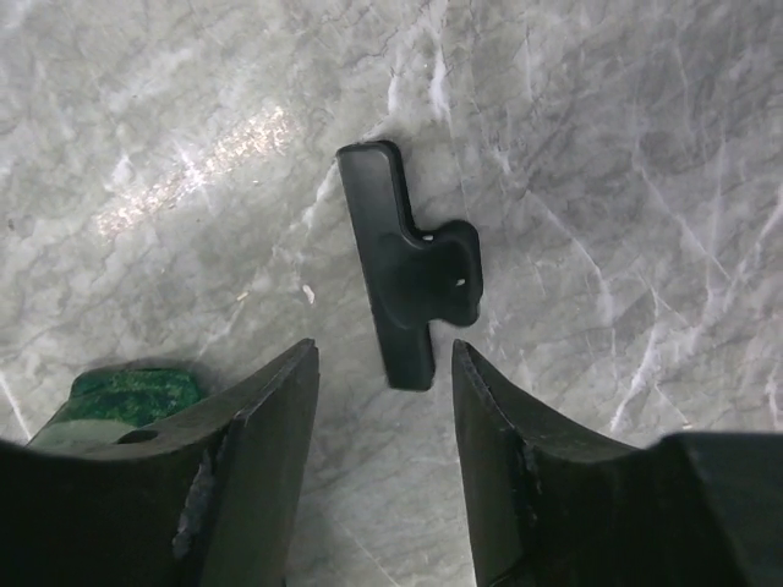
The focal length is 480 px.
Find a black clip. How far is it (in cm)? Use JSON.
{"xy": [422, 275], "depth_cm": 17.7}
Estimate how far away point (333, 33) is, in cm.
15.9
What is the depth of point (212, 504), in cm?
6.8
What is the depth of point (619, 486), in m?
0.041
